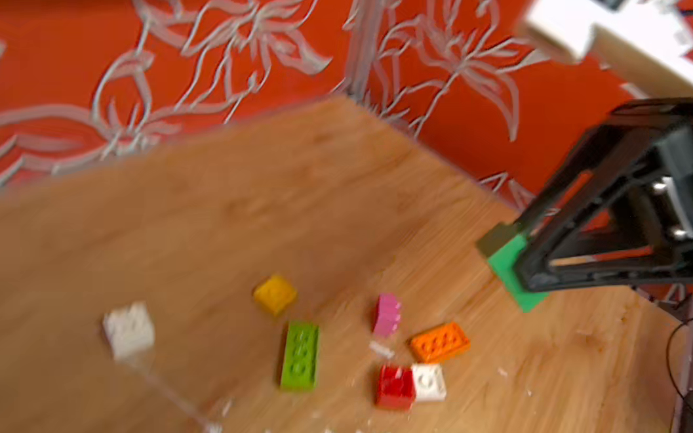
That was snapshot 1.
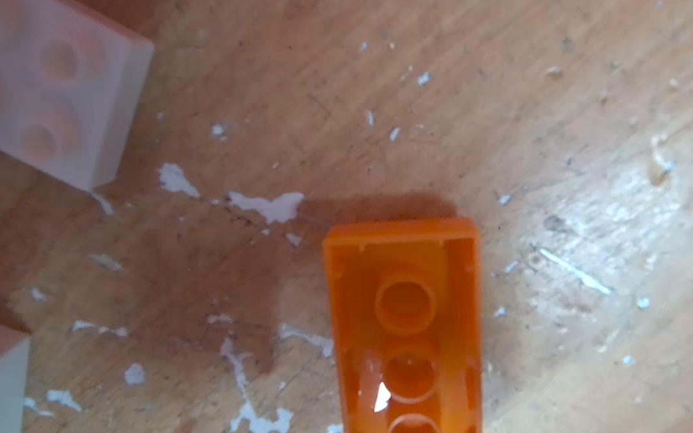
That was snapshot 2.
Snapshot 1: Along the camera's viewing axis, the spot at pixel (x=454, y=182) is 74 centimetres out.
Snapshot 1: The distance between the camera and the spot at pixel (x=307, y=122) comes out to 79 centimetres.
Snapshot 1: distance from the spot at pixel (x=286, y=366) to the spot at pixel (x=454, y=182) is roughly 44 centimetres
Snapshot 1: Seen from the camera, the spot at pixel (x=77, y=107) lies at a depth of 59 centimetres.
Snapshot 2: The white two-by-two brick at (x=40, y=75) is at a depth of 9 centimetres.
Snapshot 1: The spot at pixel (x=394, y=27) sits 85 centimetres from the camera.
